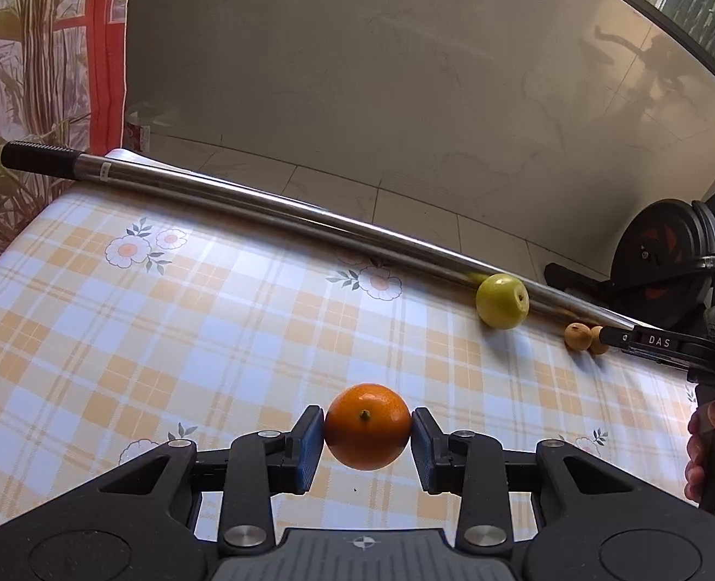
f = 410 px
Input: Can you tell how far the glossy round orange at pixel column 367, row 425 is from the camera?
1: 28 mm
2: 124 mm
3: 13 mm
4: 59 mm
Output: 2
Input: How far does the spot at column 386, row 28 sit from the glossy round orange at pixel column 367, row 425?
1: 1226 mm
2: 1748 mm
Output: 1
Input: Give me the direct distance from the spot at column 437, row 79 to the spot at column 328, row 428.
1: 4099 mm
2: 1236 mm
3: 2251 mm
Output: 2
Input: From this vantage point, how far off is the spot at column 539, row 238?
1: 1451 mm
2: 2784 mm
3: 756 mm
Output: 1
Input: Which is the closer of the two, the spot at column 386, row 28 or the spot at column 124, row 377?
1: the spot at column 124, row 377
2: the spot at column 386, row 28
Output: 1
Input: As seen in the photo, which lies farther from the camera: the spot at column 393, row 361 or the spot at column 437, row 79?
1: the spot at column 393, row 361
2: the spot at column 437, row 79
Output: 2
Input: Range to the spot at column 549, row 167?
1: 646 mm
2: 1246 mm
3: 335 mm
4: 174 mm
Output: 2
